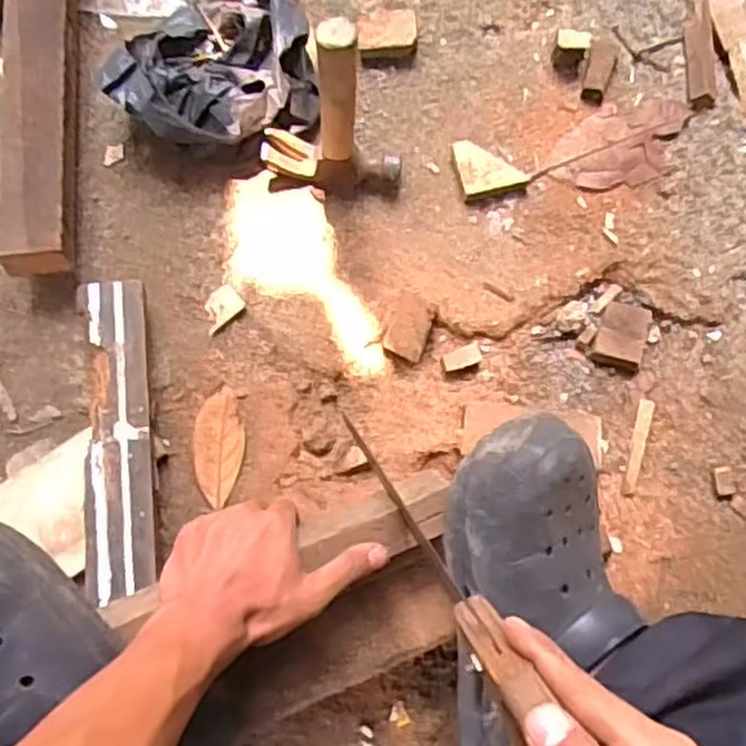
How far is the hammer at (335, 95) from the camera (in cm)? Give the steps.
Edges: (333, 17), (332, 193)
True size parallel to the image plane ≈ 14.3 cm
Apparent size = √((333 − 332)² + (193 − 17)²) = 176 px
Focal length ≈ 770 px
Depth = focal length × true size ÷ apparent size = 770 × 14.3 ÷ 176 = 62.6 cm
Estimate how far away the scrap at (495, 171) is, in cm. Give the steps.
Edges: (455, 175), (530, 175)
True size parallel to the image plane ≈ 7.1 cm
Apparent size = 530 − 455 = 75 px
Depth = focal length × true size ÷ apparent size = 770 × 7.1 ÷ 75 = 72.9 cm
